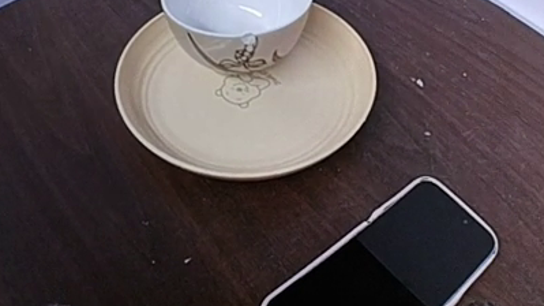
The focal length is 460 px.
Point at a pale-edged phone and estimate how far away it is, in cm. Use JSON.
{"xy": [359, 305], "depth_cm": 24.2}
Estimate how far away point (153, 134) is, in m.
0.33
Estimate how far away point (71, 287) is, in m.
0.26
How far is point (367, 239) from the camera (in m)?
0.27
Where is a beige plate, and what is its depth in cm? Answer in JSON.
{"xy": [262, 124], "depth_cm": 34.2}
